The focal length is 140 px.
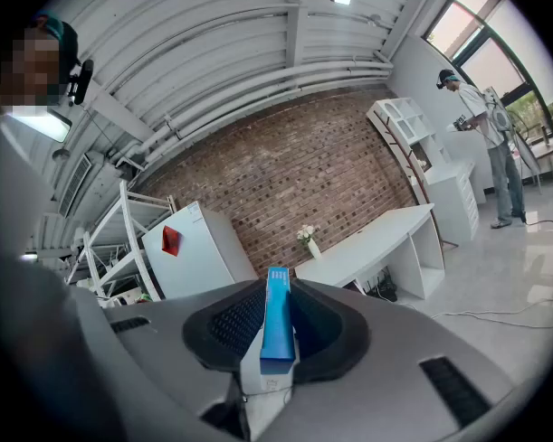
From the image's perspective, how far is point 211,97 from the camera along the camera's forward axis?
1.006m

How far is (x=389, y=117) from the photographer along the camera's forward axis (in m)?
1.041

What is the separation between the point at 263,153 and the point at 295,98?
0.982 meters

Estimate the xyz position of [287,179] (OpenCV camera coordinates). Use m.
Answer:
(0.111, -0.428, 1.366)

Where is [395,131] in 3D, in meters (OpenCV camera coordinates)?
(1.271, -0.944, 1.001)

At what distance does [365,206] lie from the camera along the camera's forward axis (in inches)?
52.76

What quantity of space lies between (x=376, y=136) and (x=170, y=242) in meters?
2.407

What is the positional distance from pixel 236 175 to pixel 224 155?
305mm

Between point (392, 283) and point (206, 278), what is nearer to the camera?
point (206, 278)

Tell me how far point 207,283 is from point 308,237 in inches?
32.89

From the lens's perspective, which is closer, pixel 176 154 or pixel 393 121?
pixel 393 121

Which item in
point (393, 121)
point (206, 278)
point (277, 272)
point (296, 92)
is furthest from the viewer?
point (296, 92)

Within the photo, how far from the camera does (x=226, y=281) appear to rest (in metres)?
0.716

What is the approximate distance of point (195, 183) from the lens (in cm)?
139.0

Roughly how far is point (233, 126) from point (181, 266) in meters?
1.581

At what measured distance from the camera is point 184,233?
73.1cm

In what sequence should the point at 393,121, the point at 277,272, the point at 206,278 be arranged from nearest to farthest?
the point at 277,272, the point at 206,278, the point at 393,121

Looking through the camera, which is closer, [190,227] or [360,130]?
[190,227]

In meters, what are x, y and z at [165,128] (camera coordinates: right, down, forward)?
(-1.172, -0.951, 1.027)

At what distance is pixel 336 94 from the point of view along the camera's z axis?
142.6cm

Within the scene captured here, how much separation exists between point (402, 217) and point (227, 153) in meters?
1.863

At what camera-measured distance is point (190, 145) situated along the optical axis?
142.0cm

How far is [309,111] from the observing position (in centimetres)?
141.2
